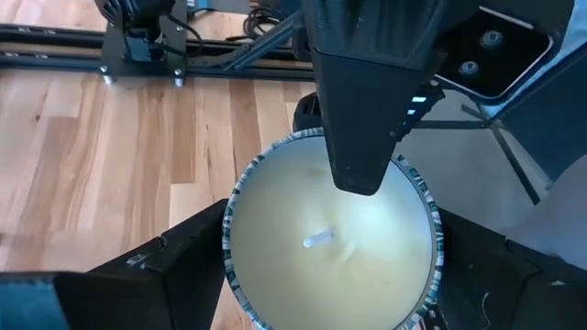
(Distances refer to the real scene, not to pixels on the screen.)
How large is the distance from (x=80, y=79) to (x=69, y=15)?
144mm

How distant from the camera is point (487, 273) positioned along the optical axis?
0.068m

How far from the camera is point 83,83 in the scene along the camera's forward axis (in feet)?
1.517

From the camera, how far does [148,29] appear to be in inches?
17.24

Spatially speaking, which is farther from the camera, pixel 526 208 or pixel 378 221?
pixel 526 208

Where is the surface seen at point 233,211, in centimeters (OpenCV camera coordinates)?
(-1.7, 1.2, 8.4)

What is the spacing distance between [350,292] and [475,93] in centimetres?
13.1

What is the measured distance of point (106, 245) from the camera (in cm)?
35.8

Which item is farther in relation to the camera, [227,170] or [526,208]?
[526,208]

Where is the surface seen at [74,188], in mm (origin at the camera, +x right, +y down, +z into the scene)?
(-287, 27, 382)

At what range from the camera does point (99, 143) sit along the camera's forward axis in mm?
419

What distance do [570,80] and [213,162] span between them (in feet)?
7.065

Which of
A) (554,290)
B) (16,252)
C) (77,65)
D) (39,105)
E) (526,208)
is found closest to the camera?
(554,290)

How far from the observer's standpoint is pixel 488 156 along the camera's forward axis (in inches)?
74.60

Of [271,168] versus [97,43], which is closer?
[271,168]

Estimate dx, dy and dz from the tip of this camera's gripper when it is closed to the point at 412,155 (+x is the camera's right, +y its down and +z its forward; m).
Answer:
(0.674, -0.090, 1.628)

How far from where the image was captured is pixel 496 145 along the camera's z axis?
1.973 meters

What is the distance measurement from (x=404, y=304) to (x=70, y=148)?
1.563ft

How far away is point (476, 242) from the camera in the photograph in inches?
2.85

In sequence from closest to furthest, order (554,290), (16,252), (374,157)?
(554,290) → (374,157) → (16,252)

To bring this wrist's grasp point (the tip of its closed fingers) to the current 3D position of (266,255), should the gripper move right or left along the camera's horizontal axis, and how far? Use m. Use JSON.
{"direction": "left", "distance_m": 0.018}

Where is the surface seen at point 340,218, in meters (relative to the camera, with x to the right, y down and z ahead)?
(0.013, 0.015, 0.085)

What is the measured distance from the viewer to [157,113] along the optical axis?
1.529ft

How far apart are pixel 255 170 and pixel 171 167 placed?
38.0 cm

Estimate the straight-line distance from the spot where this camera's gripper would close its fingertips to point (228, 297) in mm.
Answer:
302

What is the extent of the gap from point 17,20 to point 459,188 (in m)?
1.880

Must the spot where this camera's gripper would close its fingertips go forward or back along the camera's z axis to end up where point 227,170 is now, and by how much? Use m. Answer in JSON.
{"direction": "forward", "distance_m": 0.334}
